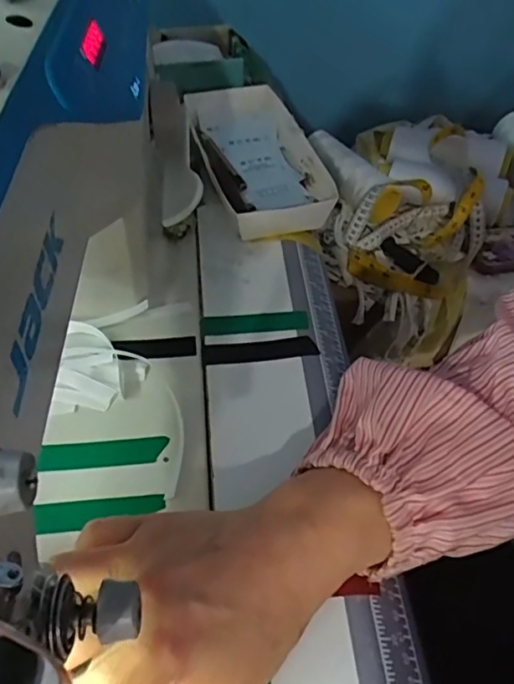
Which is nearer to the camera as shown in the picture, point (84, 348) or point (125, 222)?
point (125, 222)

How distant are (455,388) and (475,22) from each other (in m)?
0.50

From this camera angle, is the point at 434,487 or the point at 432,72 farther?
the point at 432,72

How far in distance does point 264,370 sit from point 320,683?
0.18 m

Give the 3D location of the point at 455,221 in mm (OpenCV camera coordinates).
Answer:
(248, -151, 686)

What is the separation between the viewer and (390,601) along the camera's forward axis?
0.948 ft

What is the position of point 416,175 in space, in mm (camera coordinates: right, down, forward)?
(214, -224, 736)

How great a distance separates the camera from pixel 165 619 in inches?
8.93

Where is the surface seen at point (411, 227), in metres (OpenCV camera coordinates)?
(0.207, -0.154, 0.735)

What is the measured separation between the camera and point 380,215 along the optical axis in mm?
746

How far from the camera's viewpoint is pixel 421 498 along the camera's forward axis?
0.26m

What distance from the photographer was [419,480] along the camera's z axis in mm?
264

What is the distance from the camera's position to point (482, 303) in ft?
2.25

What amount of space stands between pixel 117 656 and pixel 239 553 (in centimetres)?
6.4

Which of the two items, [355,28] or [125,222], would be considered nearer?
[125,222]

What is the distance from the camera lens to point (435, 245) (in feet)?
2.25

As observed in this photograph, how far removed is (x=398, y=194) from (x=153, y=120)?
0.44 metres

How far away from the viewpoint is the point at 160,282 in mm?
414

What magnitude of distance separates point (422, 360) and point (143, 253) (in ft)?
1.68

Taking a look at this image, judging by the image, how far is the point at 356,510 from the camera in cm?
25.8

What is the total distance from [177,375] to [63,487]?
0.10 metres

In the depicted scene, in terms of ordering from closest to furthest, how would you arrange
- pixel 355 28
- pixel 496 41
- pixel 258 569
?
pixel 258 569
pixel 496 41
pixel 355 28

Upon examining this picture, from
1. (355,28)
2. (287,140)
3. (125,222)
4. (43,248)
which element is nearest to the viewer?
(43,248)
